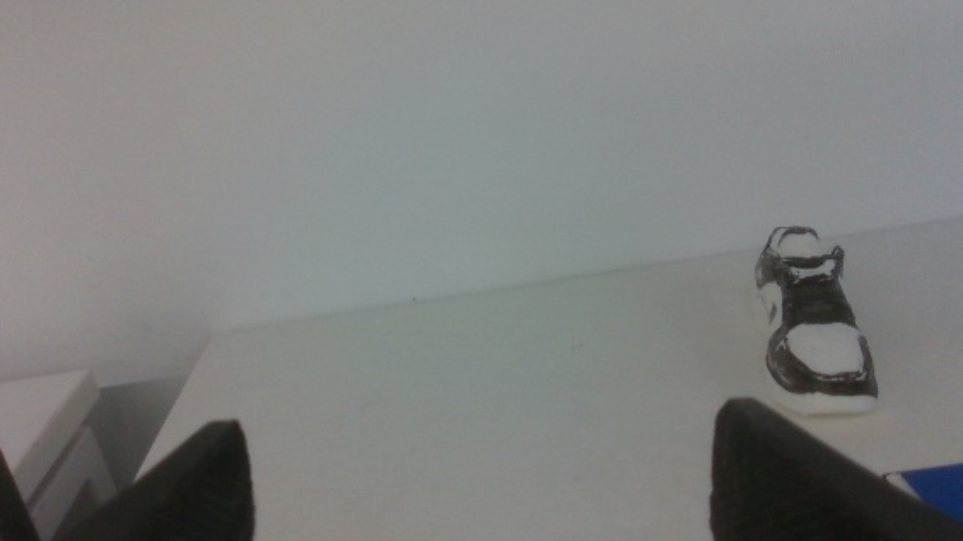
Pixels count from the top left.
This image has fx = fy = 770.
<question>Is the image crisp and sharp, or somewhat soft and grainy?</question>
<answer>The image is somewhat soft and grainy.</answer>
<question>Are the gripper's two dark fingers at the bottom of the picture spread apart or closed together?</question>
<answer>The two fingers are spread apart.</answer>
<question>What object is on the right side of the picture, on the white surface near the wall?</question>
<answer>A black and white shoe</answer>
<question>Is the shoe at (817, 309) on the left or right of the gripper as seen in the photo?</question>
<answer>For the shoe at (817, 309), it's right.</answer>
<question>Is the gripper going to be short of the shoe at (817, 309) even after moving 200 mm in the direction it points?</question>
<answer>yep</answer>
